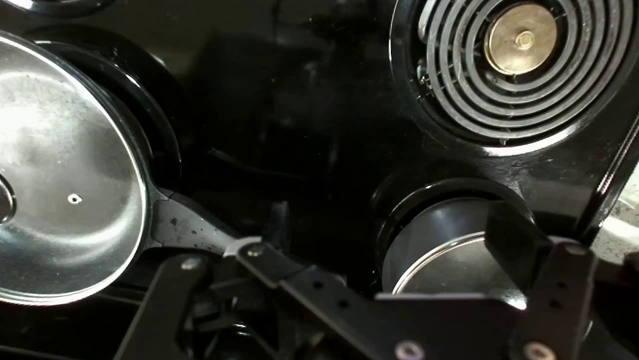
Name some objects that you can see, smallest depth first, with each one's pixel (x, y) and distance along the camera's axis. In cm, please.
- black cooking pot: [437, 246], 32.8 cm
- electric coil burner: [502, 71], 35.4 cm
- black cooking pot: [80, 199], 39.6 cm

